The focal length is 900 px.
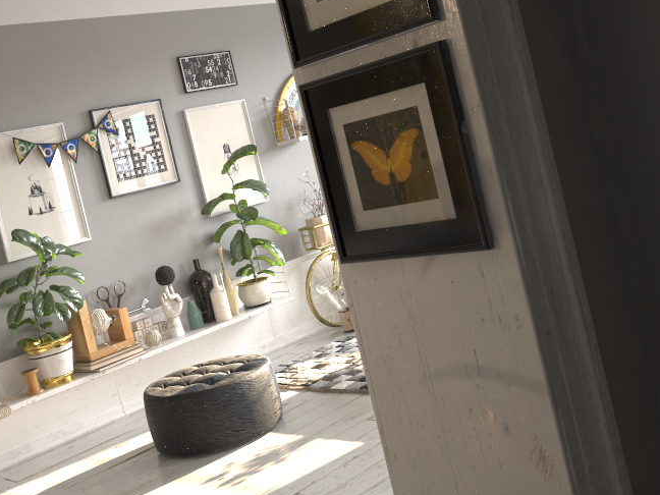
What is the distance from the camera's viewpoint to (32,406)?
553 centimetres

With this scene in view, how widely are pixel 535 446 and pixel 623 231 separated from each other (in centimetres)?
51

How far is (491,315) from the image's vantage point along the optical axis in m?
1.58

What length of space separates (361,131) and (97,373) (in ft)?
13.9

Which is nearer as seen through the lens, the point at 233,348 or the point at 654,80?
the point at 654,80

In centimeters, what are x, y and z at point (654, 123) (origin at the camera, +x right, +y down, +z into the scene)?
(62, -24, 175)

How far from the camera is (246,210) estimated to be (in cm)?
640

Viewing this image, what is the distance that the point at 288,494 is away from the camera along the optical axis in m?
3.93

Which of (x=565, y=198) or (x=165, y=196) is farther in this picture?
(x=165, y=196)

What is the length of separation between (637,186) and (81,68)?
481cm

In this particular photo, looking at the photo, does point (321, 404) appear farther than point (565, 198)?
Yes

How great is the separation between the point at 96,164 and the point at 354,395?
2.32m

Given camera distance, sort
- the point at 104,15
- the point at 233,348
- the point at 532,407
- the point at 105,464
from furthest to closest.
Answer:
the point at 233,348, the point at 104,15, the point at 105,464, the point at 532,407

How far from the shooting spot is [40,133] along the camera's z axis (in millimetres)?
5649

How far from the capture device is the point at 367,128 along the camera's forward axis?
1.65 meters

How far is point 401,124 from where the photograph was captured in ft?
5.23

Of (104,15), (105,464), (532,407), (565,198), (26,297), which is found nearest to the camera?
(532,407)

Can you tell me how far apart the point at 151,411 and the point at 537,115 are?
12.0 feet

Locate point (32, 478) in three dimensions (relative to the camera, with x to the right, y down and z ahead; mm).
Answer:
(-1644, 1267, 5042)

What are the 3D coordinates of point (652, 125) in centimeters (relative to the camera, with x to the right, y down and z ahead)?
(62, -24, 175)

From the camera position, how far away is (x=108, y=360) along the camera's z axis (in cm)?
556

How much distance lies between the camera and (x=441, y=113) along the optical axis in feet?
5.01

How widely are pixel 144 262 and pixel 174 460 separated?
1776 mm
